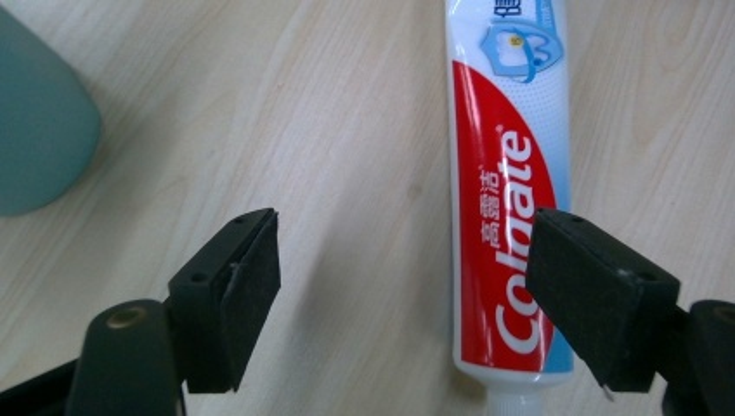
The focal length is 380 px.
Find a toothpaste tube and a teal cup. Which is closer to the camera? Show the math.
Toothpaste tube: pixel (507, 37), depth: about 14.2 cm
Teal cup: pixel (49, 115), depth: about 12.2 cm
Compare the depths: 12.2 < 14.2
Closer: teal cup
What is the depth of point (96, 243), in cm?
14.8
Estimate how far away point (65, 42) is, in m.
0.157
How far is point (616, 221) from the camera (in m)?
0.159
